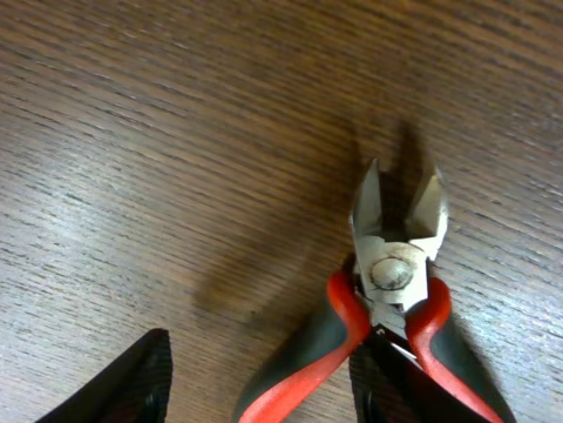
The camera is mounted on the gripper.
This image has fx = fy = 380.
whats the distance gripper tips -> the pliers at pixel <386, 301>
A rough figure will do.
The pliers at pixel <386, 301> lies roughly 4 cm from the fingertips.
